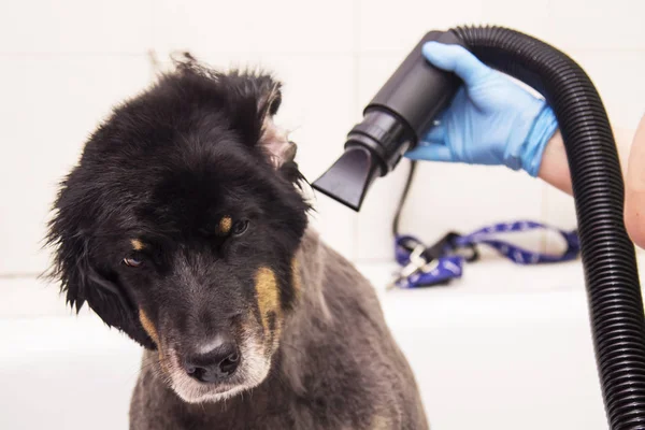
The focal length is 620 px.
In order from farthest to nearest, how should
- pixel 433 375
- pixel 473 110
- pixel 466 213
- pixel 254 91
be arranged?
pixel 466 213 → pixel 433 375 → pixel 473 110 → pixel 254 91

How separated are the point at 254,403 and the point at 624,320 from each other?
1.62ft

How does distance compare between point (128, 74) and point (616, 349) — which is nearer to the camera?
point (616, 349)

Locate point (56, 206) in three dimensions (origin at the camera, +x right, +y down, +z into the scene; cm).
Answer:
(-32, -1, 75)

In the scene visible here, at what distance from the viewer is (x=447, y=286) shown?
1636mm

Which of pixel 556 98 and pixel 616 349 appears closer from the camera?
pixel 616 349

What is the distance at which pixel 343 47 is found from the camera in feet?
5.44

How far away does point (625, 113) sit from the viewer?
1.78m

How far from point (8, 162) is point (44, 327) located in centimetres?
51

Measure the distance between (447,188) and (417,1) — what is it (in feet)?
1.70

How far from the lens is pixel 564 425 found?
1.53 metres

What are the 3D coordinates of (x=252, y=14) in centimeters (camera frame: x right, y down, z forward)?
(-18, -52, 164)

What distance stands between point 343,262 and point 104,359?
72cm

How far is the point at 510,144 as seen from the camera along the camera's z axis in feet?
3.59

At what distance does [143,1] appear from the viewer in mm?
1610

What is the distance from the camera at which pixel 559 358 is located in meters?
1.51

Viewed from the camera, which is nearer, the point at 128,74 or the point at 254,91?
the point at 254,91

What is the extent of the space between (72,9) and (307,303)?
118cm

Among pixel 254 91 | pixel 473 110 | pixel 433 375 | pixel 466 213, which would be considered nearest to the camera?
pixel 254 91

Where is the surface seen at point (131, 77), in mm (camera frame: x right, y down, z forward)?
(-506, -364, 1657)

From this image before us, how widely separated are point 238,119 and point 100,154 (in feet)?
0.53

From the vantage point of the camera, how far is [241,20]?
1.64 meters

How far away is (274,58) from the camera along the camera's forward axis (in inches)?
65.6
